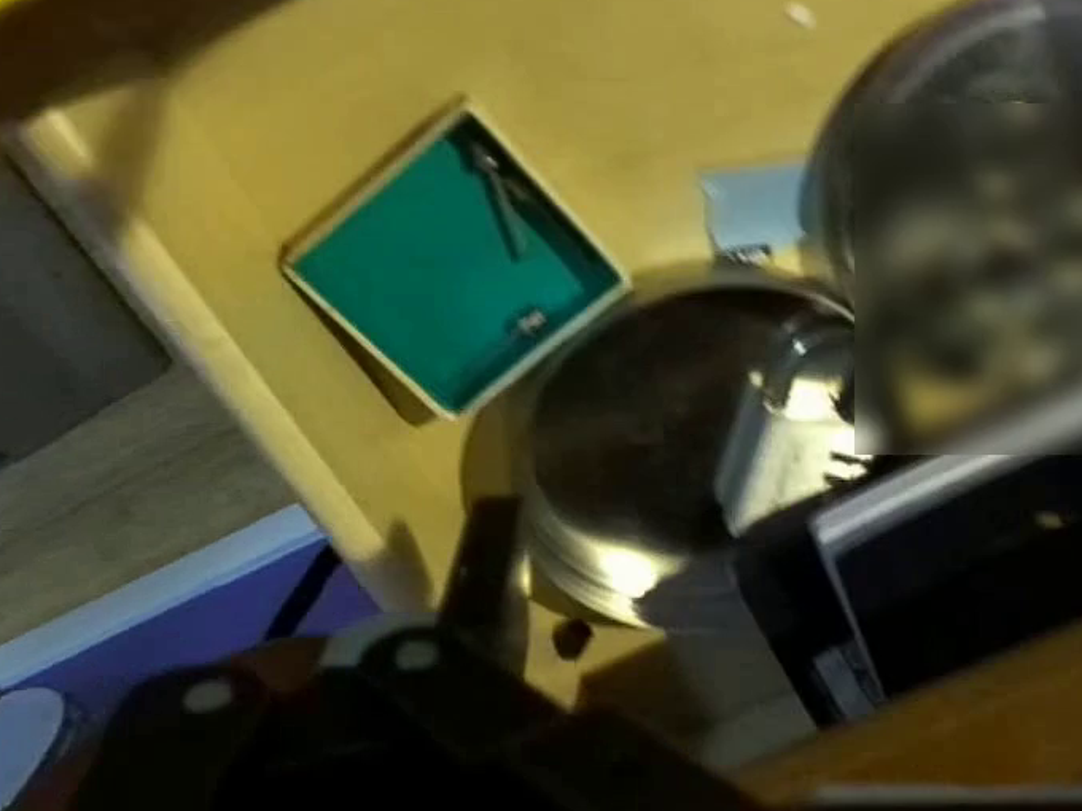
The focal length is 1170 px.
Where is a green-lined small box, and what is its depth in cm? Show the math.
Pixel: (446, 266)
Edge pixels: (371, 177), (532, 364)
Span in the image = sqrt((532 - 371)**2 + (364 - 177)**2) = 247 px
Real span ~ 7.6 cm
Depth = focal length * real span / span in the image = 1170 * 7.6 / 247 = 36.0 cm
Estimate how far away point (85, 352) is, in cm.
146.6
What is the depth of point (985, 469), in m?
0.364
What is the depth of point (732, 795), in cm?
8.9
